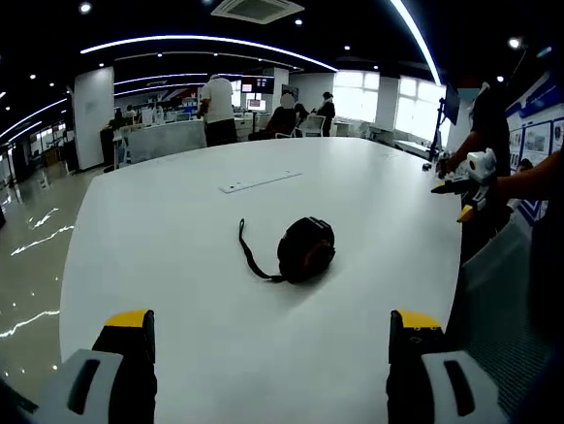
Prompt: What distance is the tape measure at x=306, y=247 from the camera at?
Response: 26.5 cm.

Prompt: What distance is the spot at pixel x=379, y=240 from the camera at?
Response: 41.6 cm.

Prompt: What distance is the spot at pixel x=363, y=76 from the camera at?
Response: 497.6 cm.

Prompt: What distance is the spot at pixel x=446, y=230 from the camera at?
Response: 47.8 cm.

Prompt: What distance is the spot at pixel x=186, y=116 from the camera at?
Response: 465.4 cm.

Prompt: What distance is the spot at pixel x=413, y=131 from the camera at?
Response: 452.0 cm.

